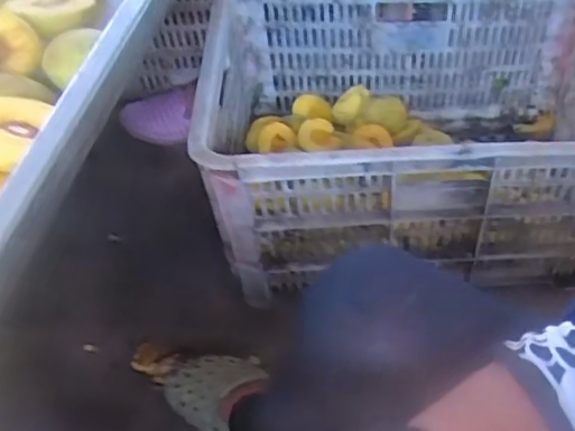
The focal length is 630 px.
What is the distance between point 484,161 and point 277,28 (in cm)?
38.8

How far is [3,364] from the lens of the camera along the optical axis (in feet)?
2.476

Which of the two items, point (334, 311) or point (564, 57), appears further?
point (564, 57)

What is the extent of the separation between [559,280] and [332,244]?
314mm

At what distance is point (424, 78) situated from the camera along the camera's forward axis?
927 millimetres

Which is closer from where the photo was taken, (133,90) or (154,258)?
(154,258)

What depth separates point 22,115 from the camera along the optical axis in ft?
1.634

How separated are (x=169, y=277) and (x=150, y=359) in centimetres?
15.3

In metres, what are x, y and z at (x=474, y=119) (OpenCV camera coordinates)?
(0.303, -0.157, 0.983)

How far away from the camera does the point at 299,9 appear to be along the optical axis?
85.7 centimetres

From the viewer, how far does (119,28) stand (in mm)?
501

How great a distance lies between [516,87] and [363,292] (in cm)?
70.5

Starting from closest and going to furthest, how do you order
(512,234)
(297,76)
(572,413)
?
(572,413) < (512,234) < (297,76)

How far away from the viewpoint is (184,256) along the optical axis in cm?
95.3

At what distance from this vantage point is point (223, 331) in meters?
0.839

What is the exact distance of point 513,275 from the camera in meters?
0.791

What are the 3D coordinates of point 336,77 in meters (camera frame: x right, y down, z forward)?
(0.076, -0.206, 0.942)

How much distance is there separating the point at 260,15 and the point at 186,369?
0.467m

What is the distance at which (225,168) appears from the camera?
64.8 cm

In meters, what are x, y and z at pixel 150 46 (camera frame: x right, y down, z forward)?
(-0.209, -0.269, 1.060)

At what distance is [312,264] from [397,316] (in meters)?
0.453

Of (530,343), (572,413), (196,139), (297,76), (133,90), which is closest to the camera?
(572,413)
